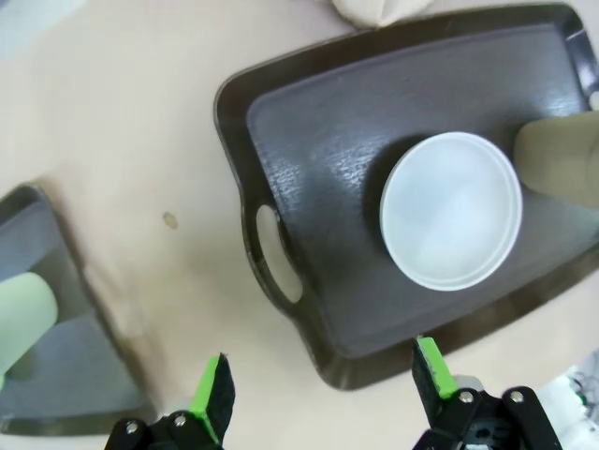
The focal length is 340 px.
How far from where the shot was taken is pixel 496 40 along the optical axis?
268mm

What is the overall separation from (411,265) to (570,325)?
1.150 ft

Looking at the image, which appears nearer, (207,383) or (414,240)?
(207,383)

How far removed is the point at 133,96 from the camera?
0.244m

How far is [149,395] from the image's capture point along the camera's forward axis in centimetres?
30.9

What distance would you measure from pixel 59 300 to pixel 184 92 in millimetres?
228

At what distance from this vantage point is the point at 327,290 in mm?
301

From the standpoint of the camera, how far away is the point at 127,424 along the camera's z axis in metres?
0.088

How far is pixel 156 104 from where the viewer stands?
249 mm

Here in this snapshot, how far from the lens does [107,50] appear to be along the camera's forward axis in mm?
230

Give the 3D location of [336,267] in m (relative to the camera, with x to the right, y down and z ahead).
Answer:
(0.037, 0.031, 0.297)

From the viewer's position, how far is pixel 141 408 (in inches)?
12.24

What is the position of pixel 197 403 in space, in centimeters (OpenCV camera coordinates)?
(-3.2, 5.7, 10.1)

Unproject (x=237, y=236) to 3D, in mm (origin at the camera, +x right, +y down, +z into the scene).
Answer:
(-47, 4, 280)

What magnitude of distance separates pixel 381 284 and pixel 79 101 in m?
0.318

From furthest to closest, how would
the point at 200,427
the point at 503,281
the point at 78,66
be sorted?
the point at 503,281 > the point at 78,66 > the point at 200,427

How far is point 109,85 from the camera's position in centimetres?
23.8

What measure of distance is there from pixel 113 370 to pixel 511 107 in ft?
1.617

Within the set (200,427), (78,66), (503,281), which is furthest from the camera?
(503,281)

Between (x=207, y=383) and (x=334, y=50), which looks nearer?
(x=207, y=383)

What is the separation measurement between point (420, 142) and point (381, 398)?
28.0cm

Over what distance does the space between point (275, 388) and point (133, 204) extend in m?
0.226

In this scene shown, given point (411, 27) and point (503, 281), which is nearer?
point (411, 27)
